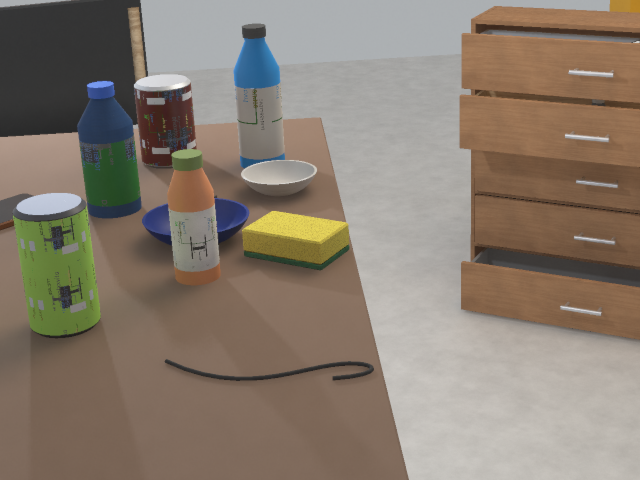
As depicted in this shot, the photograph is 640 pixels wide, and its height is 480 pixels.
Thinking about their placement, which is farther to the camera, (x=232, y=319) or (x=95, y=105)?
(x=95, y=105)

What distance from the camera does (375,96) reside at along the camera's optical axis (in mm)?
5157

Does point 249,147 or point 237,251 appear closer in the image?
point 237,251

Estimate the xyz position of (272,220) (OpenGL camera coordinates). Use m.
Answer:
(-0.051, 0.021, -1.251)

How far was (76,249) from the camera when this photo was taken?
105.6 cm

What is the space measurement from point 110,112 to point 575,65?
1624 millimetres

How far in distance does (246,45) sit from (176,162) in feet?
1.22

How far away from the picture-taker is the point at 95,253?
1.27m

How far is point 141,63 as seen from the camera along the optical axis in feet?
9.68

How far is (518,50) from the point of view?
2.76m

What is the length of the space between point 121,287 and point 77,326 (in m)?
0.11

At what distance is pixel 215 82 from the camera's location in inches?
217.51

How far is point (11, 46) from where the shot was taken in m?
2.85

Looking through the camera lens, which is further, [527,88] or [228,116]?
[228,116]

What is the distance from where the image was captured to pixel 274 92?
148.2cm

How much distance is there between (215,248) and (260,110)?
349 millimetres

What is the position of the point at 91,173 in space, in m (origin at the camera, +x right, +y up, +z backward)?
(-0.265, 0.077, -1.355)

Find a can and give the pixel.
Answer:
(57, 264)
